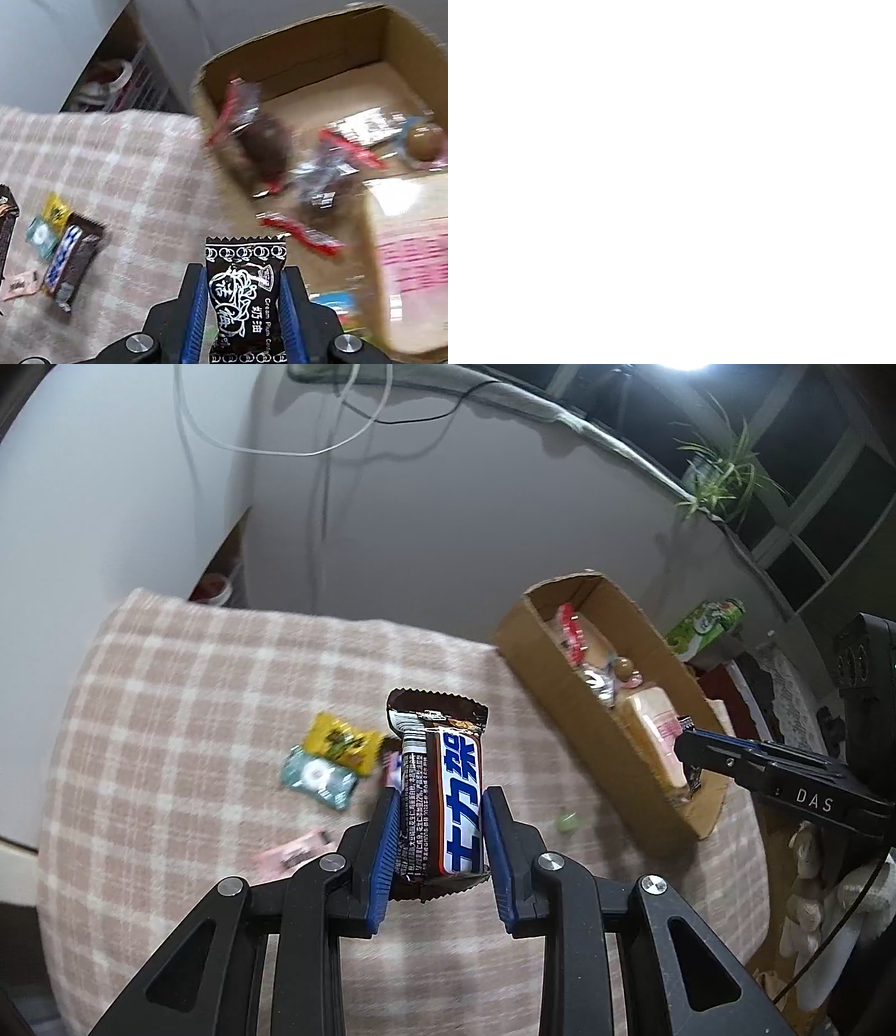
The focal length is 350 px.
Need the closer of the pink-and-white pack at pixel (438, 266) and point (203, 54) to the camera.
the pink-and-white pack at pixel (438, 266)

Need the closer of the small black candy packet at pixel (245, 312) and point (368, 290) to the camera.
the small black candy packet at pixel (245, 312)

Need the closer of point (313, 274) and point (107, 266) to the camera.
point (313, 274)

Need the closer of point (255, 205) and point (424, 13) to the camera.
point (255, 205)

Taking depth into account, what's the distance between the pink-and-white pack at pixel (438, 266) and point (368, 290)? Roughly is fine.
5cm

Please verify whether the lens is less than 100cm from point (324, 11).
yes

